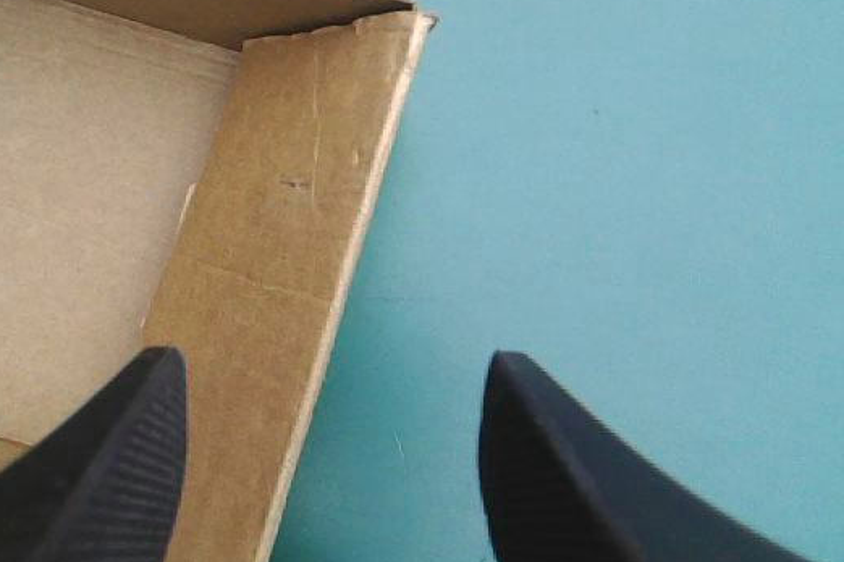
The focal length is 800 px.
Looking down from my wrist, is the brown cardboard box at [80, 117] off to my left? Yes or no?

Yes

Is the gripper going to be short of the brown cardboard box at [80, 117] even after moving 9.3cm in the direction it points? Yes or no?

Yes

